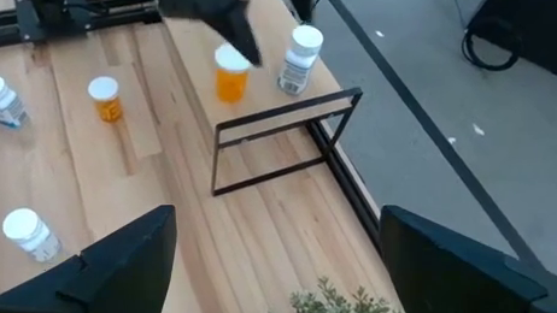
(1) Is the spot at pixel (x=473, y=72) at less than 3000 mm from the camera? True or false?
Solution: true
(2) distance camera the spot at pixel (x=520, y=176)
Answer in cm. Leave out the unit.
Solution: 186.6
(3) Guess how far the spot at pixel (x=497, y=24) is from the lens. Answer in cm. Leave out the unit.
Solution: 217.9
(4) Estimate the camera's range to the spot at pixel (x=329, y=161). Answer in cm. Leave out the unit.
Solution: 66.9
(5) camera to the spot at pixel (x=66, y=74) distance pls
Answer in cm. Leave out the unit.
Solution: 66.4
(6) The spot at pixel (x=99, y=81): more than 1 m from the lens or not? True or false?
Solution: false
